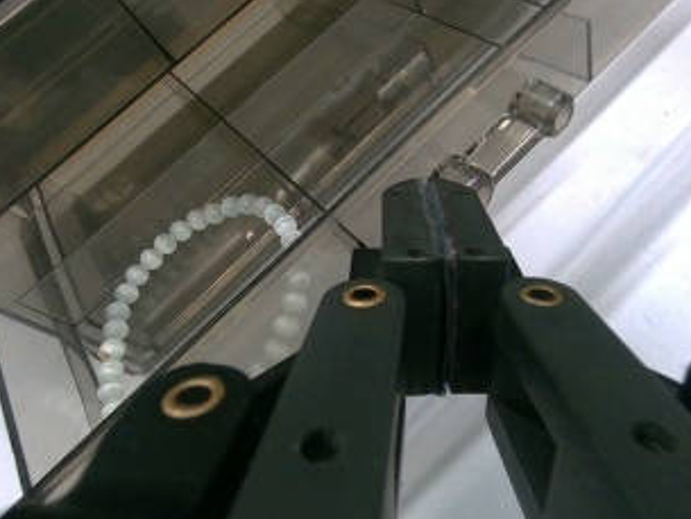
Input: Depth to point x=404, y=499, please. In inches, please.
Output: 4.6 in
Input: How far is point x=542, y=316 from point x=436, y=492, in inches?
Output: 2.6 in
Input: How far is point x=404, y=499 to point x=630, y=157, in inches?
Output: 4.5 in
